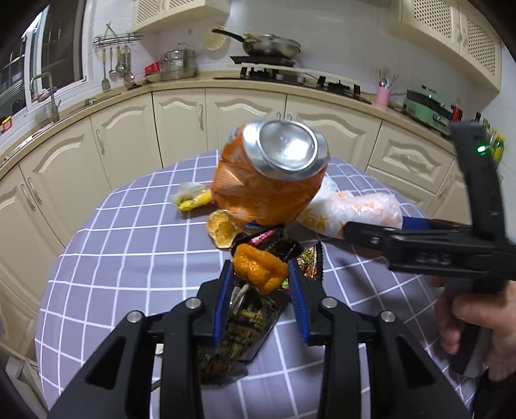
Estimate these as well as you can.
Question: Ignoring the half of the frame that the part of the grey checked cloth at x=142, y=255 is in, which half remains to look at, right or left?
Answer: right

Question: If the image were mirrored left to right before planning, on which side, left or right, would the grey checked cloth at x=142, y=255 appear?
Answer: right

